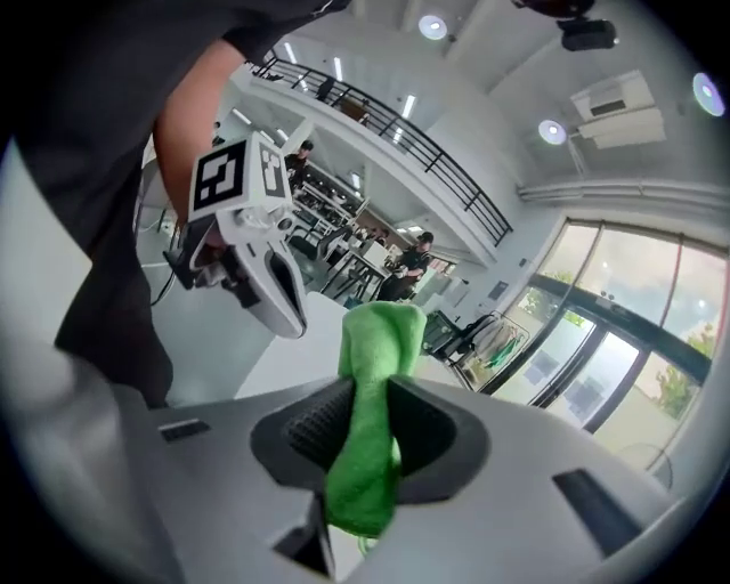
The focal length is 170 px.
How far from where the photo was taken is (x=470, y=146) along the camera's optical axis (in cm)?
308.9

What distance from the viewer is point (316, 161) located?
4759 millimetres

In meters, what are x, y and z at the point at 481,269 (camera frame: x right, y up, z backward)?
(2.870, 0.535, -4.033)

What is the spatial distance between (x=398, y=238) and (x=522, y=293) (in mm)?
4472

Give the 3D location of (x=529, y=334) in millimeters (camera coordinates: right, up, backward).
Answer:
(2675, -757, -2256)

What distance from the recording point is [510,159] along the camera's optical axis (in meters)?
3.069

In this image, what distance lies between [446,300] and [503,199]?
310.3cm

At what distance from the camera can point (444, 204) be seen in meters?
3.325

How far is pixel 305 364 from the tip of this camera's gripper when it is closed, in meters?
0.259

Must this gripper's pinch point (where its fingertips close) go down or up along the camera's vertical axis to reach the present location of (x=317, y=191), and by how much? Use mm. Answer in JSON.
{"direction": "up", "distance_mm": 2239}

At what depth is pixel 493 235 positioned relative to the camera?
380.4cm

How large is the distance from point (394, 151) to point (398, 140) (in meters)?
0.637

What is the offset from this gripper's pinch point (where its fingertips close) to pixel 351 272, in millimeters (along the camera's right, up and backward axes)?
(-281, 315, -2339)

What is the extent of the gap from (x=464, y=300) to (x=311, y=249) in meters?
3.708

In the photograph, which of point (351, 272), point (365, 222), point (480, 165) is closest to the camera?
point (351, 272)

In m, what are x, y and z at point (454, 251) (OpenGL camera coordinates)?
(2.765, 1.298, -5.367)

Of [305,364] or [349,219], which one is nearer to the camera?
[305,364]

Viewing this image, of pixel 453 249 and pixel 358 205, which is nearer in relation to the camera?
pixel 358 205

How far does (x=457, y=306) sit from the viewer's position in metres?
4.085

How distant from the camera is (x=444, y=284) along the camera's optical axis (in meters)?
4.462

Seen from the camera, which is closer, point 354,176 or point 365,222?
point 354,176

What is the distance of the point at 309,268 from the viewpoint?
2552mm

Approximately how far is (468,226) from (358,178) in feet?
12.037

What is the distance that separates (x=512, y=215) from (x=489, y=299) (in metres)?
2.529

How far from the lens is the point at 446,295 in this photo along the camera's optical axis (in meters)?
4.127

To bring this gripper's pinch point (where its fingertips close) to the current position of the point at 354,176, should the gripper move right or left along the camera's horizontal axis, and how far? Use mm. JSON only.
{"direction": "left", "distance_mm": 563}

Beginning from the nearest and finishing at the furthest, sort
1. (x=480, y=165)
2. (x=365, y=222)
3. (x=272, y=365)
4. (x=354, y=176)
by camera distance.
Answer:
(x=272, y=365), (x=480, y=165), (x=354, y=176), (x=365, y=222)
